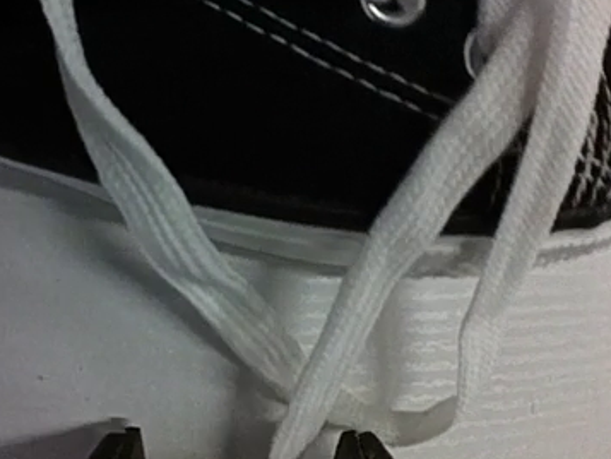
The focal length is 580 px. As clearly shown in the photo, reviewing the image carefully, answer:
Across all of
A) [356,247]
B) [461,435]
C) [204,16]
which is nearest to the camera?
[204,16]

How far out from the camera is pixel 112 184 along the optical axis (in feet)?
0.234

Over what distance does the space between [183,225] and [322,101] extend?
0.024m

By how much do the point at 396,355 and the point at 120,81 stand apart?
0.072 metres

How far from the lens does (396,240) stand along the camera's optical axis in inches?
3.09

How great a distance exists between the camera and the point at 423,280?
11.0cm

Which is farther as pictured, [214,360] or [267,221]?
[214,360]

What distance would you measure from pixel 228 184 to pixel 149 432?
0.171 ft

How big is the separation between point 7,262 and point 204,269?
39 millimetres

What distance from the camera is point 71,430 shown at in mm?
96

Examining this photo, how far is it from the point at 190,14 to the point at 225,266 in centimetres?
3.5

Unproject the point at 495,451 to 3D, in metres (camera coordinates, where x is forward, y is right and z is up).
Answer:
(0.117, 0.042, -0.049)

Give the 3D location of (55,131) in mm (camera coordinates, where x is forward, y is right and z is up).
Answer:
(69, -32, 12)

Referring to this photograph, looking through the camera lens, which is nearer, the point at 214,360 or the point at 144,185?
the point at 144,185

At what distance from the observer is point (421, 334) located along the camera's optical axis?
0.364 ft

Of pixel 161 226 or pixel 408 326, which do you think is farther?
pixel 408 326

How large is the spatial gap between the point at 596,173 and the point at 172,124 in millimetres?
62

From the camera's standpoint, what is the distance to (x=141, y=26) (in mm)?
67

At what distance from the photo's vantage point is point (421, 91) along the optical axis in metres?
0.075

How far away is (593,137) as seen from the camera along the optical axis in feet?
0.256

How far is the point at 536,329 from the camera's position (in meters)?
0.118

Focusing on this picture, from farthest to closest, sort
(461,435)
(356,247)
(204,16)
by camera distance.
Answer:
(461,435)
(356,247)
(204,16)

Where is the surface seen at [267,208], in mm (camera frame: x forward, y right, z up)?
(78, -5, 3)
